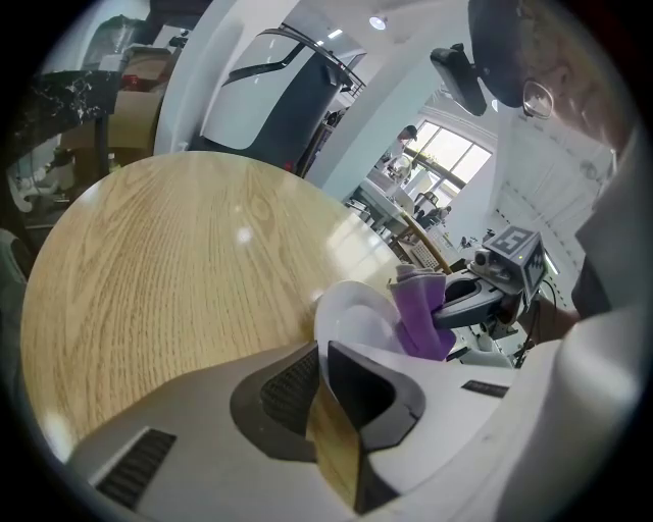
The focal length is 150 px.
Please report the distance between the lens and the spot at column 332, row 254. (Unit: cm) around 22.7 centimeters
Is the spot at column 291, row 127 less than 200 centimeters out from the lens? yes
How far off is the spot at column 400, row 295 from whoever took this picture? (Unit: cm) around 16.3 centimeters
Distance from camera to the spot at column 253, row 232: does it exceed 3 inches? yes
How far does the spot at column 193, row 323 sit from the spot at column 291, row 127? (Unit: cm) around 113.4 centimeters
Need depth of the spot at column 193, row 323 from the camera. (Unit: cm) around 7.7 centimeters
